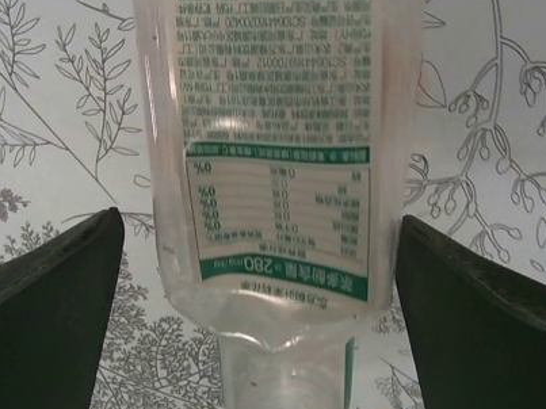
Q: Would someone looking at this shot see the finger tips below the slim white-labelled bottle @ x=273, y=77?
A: Yes.
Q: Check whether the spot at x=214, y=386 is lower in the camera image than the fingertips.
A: Yes.
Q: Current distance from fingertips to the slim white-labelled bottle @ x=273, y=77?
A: Looks like 2.4 in.
